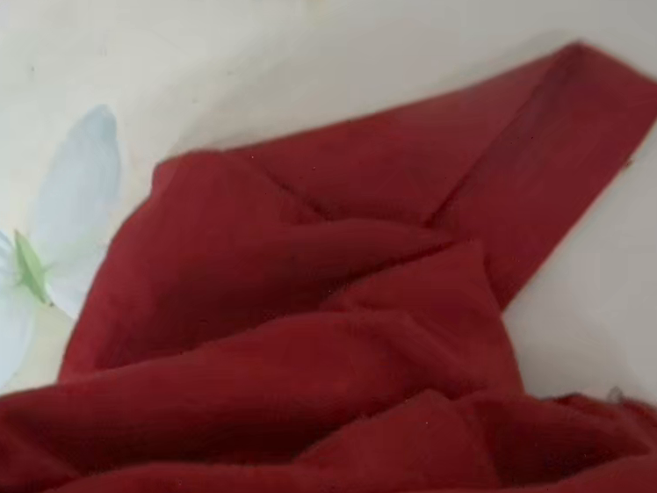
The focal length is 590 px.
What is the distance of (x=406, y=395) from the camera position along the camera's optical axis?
5.74 inches

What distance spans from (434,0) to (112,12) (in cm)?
12.0

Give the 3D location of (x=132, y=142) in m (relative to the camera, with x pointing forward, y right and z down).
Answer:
(0.220, -0.075, -0.036)

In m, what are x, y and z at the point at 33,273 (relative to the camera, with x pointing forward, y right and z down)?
(0.215, -0.116, 0.010)

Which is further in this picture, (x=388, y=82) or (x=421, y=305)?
(x=388, y=82)

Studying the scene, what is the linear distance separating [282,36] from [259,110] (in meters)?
0.025

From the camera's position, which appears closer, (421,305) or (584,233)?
(421,305)

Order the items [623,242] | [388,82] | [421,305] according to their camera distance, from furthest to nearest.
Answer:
[388,82] → [623,242] → [421,305]

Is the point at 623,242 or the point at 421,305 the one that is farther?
the point at 623,242

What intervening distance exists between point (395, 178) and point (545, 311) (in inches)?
2.21

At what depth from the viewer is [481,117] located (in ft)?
0.624

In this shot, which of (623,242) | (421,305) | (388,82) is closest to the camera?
(421,305)

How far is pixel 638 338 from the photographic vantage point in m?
0.179

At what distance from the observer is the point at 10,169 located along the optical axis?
0.227 metres

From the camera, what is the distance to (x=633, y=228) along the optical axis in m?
0.186

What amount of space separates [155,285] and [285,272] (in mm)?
37

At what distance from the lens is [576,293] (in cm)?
18.4

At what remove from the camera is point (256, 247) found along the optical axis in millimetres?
168

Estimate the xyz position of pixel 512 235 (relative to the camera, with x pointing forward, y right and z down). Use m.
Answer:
(0.184, 0.050, -0.001)

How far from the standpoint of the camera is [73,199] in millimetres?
219

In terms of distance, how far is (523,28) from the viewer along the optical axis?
0.668 feet

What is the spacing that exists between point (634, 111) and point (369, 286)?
3.43 inches
